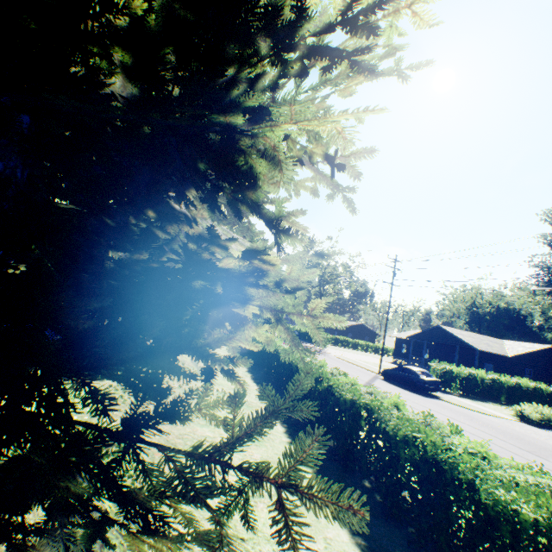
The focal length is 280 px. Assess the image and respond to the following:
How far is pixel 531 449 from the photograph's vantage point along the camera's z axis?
38.2ft

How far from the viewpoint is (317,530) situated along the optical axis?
4422mm

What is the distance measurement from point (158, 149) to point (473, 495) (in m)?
6.33

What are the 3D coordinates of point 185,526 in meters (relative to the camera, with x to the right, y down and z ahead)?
(-0.50, 1.39, 1.53)

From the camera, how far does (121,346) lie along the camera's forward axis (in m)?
2.04

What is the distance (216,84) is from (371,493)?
7742 mm

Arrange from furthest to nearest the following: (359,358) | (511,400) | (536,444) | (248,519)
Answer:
(359,358)
(511,400)
(536,444)
(248,519)

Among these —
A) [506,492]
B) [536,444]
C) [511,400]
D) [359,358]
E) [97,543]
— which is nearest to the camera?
[97,543]

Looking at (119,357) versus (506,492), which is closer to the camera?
(119,357)

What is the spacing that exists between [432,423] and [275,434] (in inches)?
162

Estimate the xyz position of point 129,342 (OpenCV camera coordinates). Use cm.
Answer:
(-110, 50, 208)

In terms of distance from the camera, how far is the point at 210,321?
170 inches

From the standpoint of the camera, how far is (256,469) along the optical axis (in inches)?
60.7

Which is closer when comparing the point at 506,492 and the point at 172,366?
the point at 172,366

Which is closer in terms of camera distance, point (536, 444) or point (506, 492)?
point (506, 492)

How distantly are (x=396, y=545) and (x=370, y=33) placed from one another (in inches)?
275

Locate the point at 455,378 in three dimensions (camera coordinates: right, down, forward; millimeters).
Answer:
(16085, 9142, 24688)

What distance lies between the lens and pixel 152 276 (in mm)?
4172

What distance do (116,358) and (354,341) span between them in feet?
217

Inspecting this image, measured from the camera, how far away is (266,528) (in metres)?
4.25

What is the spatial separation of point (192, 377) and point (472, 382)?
30.6 m

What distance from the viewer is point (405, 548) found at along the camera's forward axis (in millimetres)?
4434

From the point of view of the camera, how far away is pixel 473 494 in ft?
12.9
